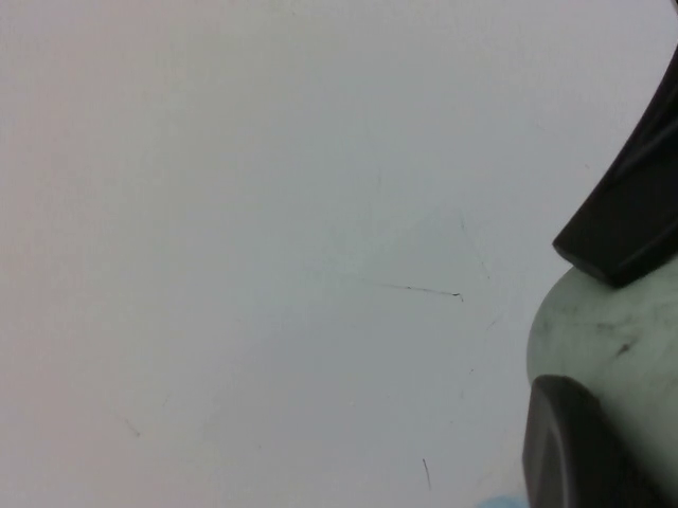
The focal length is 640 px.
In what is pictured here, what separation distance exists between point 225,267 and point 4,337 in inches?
6.02

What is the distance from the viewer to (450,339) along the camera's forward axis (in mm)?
541

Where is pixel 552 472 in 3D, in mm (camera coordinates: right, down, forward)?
(32, 33, 100)

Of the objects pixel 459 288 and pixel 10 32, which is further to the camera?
pixel 459 288

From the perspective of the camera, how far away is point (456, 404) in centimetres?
54.3

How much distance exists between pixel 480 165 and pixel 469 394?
19.4 centimetres

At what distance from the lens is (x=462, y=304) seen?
0.544 meters

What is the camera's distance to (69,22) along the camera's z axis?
454 millimetres

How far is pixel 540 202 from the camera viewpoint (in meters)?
0.564

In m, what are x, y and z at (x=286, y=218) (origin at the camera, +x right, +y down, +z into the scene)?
(-0.043, -0.033, 0.498)

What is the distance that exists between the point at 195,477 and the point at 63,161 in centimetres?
24.3

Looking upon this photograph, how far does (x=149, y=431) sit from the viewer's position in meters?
0.460

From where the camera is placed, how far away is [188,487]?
466 millimetres

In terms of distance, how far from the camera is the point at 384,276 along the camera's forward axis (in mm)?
524

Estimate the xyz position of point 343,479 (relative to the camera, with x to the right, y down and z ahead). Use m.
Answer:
(0.002, 0.174, 0.511)

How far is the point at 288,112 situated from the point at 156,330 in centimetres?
19.2

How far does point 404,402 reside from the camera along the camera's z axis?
529mm

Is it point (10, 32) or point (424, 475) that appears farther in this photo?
point (424, 475)

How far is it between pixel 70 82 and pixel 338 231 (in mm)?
220

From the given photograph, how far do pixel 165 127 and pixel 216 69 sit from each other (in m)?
0.059

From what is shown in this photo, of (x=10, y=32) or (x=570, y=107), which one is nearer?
(x=10, y=32)
